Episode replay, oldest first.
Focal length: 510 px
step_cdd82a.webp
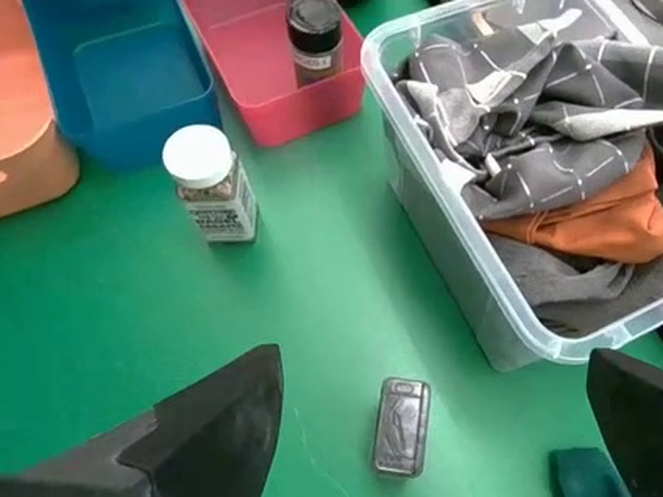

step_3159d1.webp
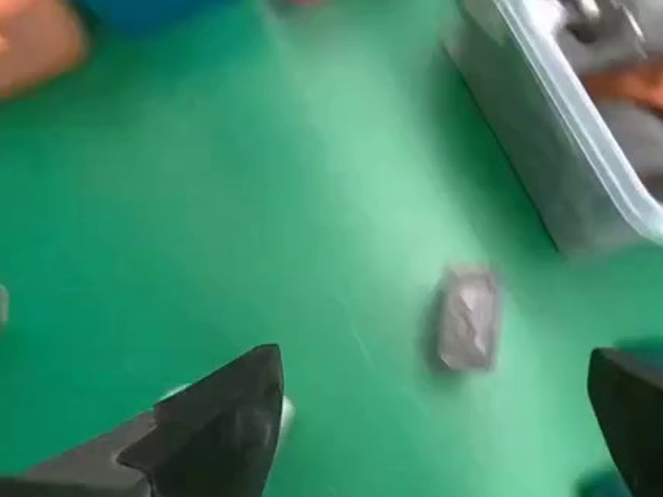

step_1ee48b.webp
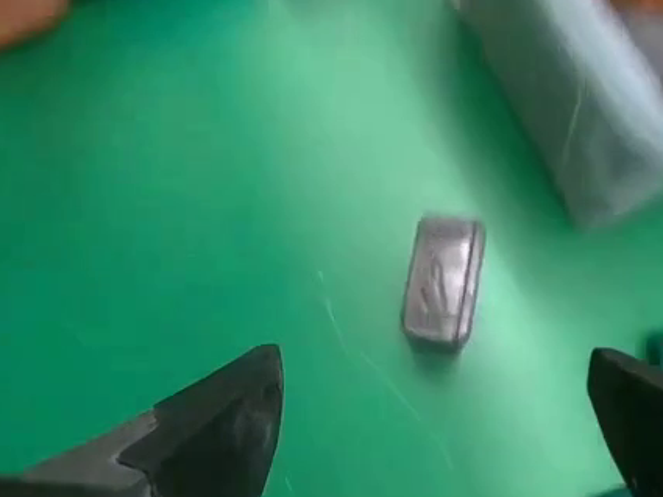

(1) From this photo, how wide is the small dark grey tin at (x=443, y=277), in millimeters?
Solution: 31 mm.
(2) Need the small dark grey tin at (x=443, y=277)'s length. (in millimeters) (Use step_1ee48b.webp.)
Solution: 59 mm.
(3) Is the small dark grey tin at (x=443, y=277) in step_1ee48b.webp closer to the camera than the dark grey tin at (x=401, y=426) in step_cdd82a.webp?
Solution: Yes.
